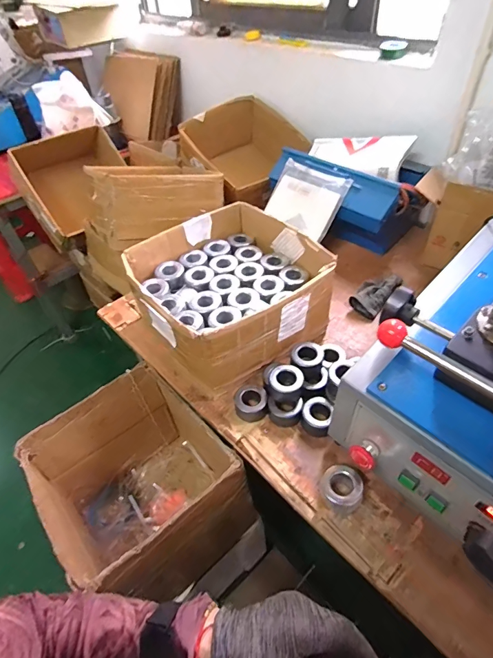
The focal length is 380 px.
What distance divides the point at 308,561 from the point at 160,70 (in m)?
1.76

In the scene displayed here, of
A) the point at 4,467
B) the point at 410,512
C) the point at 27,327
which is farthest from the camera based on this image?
the point at 27,327

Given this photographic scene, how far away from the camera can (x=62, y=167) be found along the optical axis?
1.33 m

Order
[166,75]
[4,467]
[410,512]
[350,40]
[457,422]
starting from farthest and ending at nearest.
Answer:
[166,75] → [4,467] → [350,40] → [410,512] → [457,422]

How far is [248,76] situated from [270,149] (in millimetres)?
241

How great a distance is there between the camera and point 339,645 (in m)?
0.33

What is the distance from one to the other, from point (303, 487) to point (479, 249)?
48.3cm

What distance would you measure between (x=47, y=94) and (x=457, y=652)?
1866mm

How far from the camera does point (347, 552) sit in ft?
1.81

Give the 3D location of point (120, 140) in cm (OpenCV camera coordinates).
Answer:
(-55.4, -82.8, 168.0)

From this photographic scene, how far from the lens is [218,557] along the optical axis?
2.741 ft

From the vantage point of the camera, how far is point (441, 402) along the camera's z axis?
1.743ft

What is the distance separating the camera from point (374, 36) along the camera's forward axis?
104.9 cm

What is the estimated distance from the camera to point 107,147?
1.34 metres

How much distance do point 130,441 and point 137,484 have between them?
11.3 centimetres

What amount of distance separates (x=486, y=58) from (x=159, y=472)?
1.17 m

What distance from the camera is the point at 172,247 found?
0.85 meters

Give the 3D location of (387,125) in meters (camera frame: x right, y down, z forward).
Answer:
(0.382, -0.551, 1.041)

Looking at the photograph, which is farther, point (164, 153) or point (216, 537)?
point (164, 153)

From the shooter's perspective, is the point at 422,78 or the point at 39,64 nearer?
the point at 422,78

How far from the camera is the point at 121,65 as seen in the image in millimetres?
1549

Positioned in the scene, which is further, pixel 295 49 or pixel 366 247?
pixel 295 49

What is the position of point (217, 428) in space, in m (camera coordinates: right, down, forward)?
(-0.052, 0.180, 0.693)
